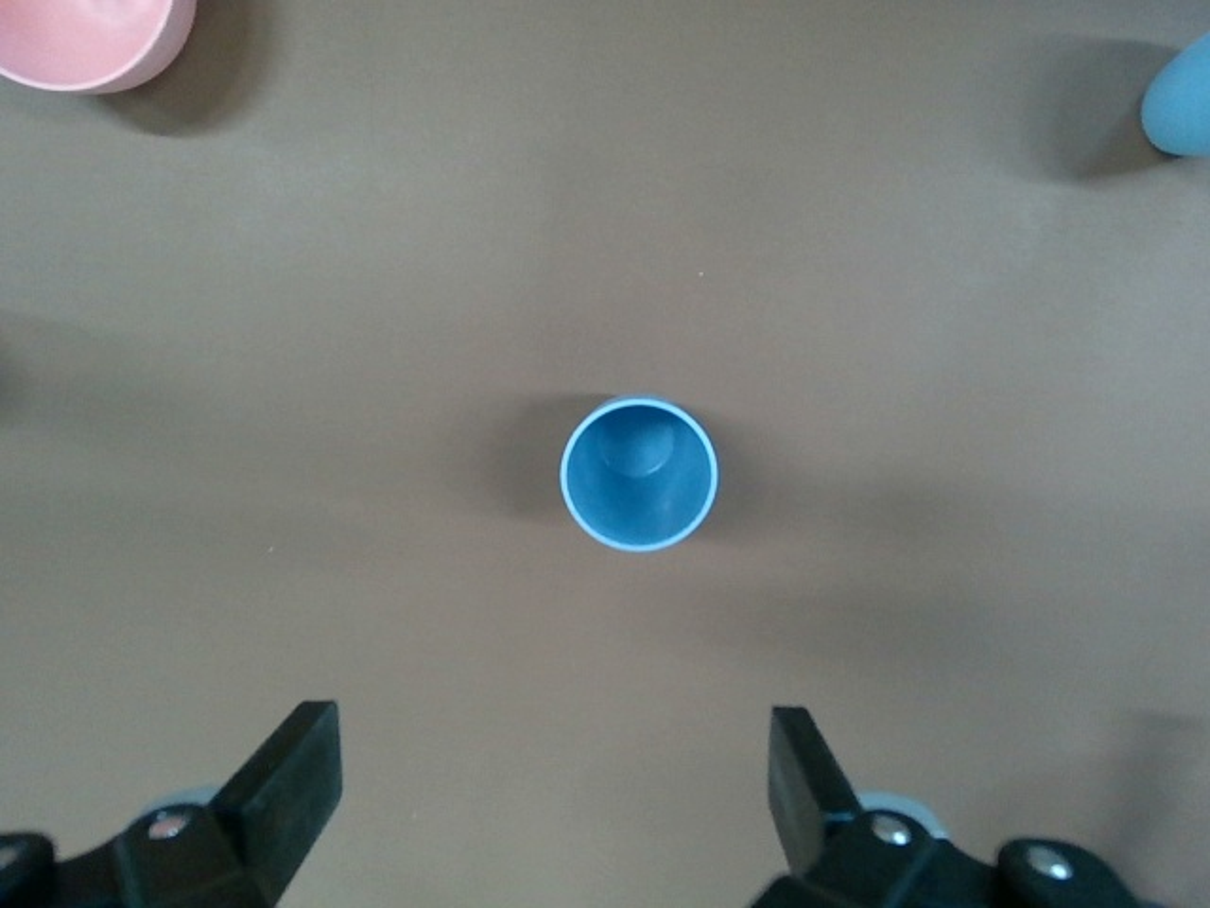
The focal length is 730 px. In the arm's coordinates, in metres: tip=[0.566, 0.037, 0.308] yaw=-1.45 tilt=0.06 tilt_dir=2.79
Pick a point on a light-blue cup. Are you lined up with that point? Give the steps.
Light-blue cup: pixel (639, 464)
Where the gripper would land: (600, 476)
Error right in the image ≈ 0.025 m
Error up in the image ≈ 0.001 m
Image right, in the arm's axes = (cos(yaw), sin(yaw)) = (cos(-1.45), sin(-1.45)) = (0.121, -0.993)
Image up, in the arm's axes = (-sin(yaw), cos(yaw)) = (0.993, 0.121)
Move = error right × image right + error up × image up = 0.025 × (0.121, -0.993) + 0.001 × (0.993, 0.121) = (0.004, -0.025) m
New position = tip + move = (0.566, 0.037) + (0.004, -0.025) = (0.570, 0.012) m
Distance to move = √(0.004² + (-0.025)²) = 0.025 m
Lined up (within 0.02 m)? 0.025 ≥ 0.02, so no
